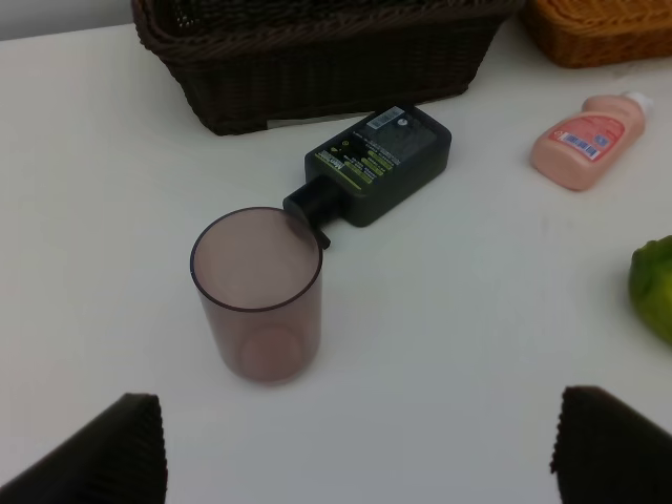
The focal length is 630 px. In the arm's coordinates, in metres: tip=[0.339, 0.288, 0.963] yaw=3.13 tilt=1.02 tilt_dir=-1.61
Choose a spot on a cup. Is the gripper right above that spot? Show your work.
Cup: pixel (257, 293)
Going straight down, the gripper lands: below the picture
Offset right in the picture ≈ -0.043 m
Offset up in the picture ≈ 0.160 m
Picture right, in the arm's axes = (cos(yaw), sin(yaw)) = (cos(3.13), sin(3.13)) = (-1.000, 0.012)
Picture up, in the arm's axes = (-sin(yaw), cos(yaw)) = (-0.012, -1.000)
Move = offset right × picture right + offset up × picture up = -0.043 × (-1.000, 0.012) + 0.160 × (-0.012, -1.000) = (0.041, -0.161) m
Target = tip + move = (0.339, 0.288) + (0.041, -0.161) = (0.380, 0.127) m
Length of the move = √(0.041² + (-0.161)²) = 0.166 m
Lined up (within 0.02 m)? 0.166 ≥ 0.02, so no
